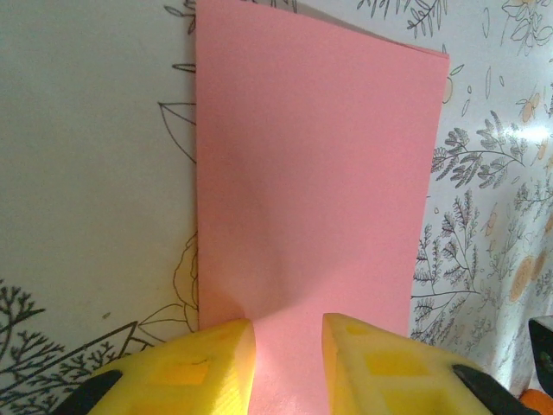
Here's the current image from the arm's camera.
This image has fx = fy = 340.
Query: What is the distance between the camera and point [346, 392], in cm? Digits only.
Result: 6.4
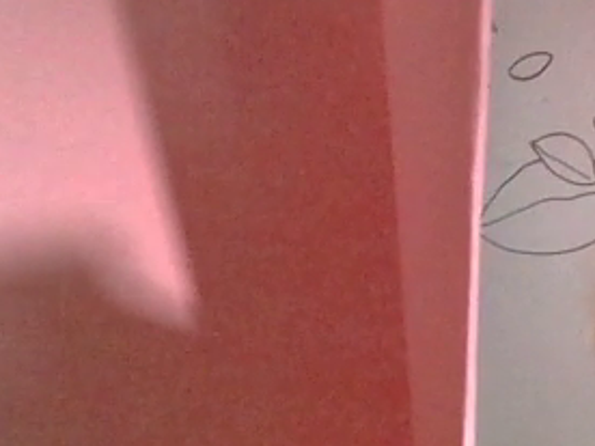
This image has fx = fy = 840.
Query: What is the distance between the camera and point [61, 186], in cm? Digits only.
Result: 10.3
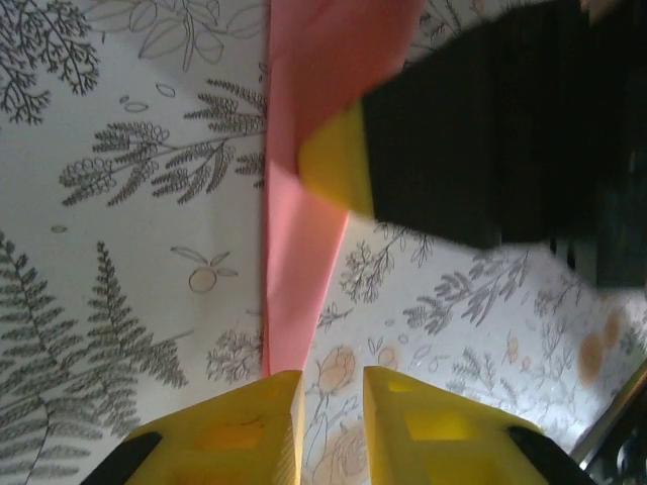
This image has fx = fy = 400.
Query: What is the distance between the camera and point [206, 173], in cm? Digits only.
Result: 12.4
